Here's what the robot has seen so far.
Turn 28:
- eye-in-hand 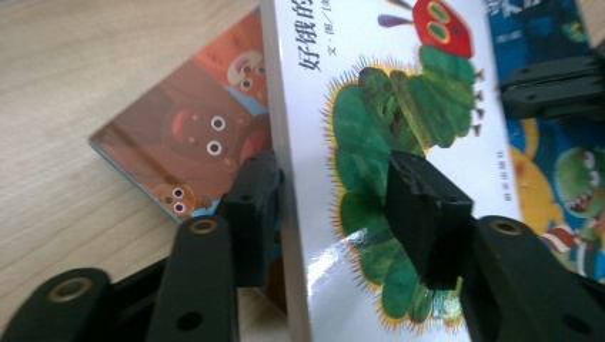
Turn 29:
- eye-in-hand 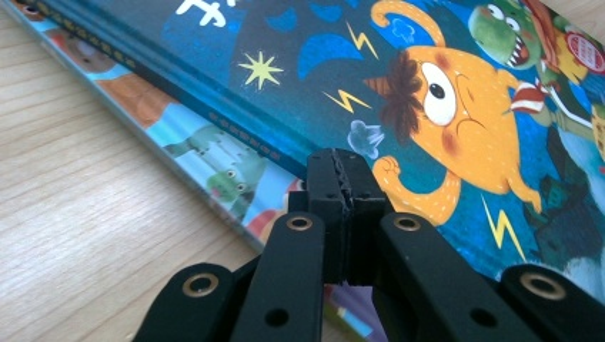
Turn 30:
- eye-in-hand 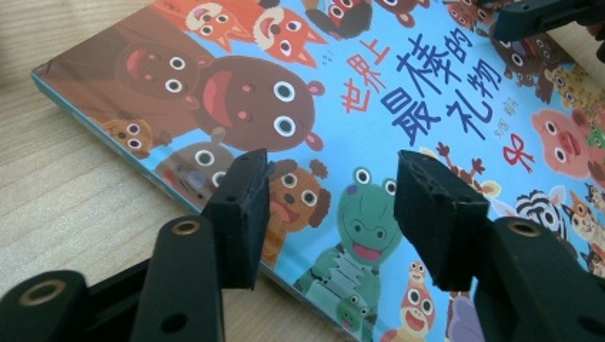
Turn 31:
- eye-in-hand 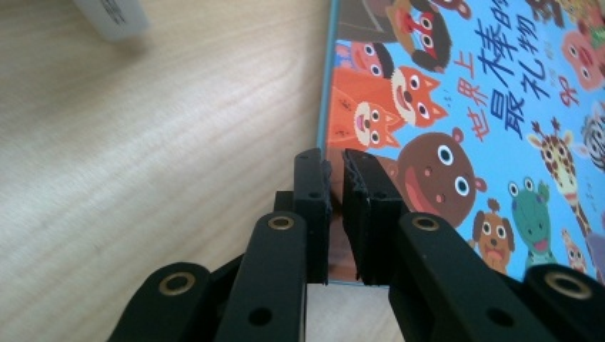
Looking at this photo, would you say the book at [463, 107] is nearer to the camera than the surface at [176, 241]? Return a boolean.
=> false
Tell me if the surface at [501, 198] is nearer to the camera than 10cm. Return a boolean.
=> false
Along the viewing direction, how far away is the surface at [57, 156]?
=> 9.6cm
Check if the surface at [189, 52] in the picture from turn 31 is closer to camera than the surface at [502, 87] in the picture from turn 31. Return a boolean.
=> true
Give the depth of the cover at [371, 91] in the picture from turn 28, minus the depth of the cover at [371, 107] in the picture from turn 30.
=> -2.0cm
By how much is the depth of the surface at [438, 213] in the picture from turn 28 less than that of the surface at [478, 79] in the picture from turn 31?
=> 10.4cm
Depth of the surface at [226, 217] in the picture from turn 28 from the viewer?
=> 7.3cm
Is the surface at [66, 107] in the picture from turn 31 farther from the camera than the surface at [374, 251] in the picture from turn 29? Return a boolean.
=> true
